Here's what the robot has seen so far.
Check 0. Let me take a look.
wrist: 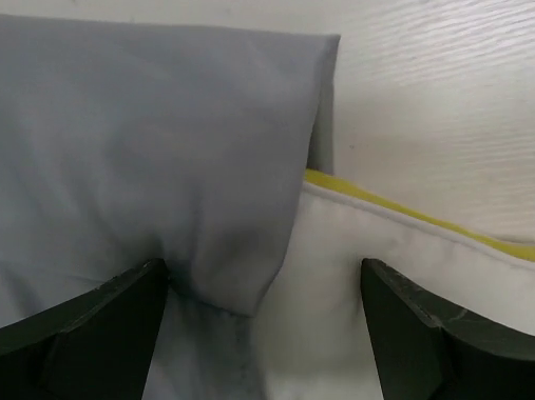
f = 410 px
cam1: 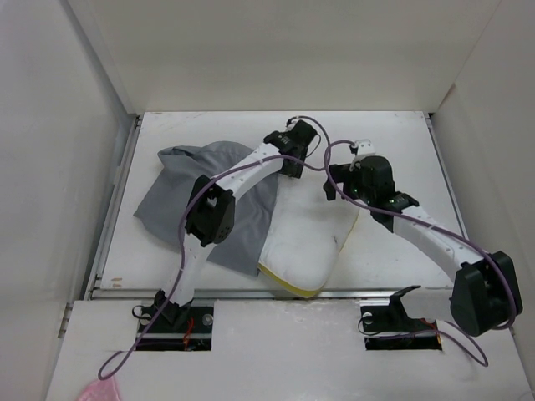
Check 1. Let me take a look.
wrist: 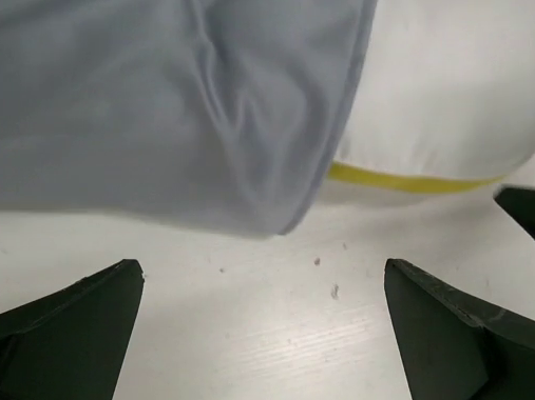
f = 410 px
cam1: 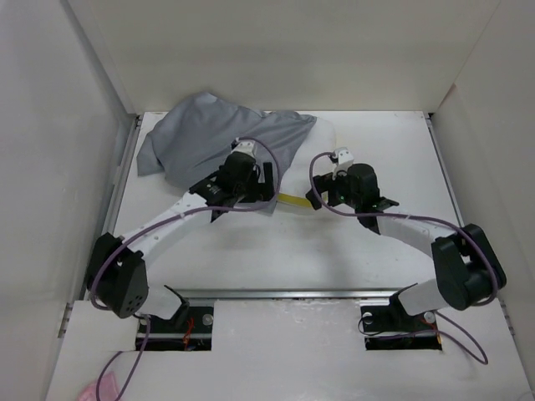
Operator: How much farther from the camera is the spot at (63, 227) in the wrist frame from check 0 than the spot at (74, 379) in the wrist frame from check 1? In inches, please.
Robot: 2.8 inches.
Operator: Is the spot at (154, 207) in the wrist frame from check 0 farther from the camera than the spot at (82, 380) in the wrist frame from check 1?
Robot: Yes.
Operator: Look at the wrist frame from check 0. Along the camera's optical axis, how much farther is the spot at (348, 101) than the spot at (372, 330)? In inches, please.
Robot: 2.4 inches.
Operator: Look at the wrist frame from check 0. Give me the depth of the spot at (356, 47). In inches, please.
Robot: 7.3 inches.
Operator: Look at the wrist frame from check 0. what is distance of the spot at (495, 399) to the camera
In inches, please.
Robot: 2.3 inches.
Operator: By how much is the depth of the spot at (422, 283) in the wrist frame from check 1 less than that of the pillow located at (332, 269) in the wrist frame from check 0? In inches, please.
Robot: 1.5 inches.
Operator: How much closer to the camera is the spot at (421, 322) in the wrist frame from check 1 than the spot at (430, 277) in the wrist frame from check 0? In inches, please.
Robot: 1.5 inches.
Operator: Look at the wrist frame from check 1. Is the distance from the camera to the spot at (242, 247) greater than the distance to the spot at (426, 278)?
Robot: Yes.
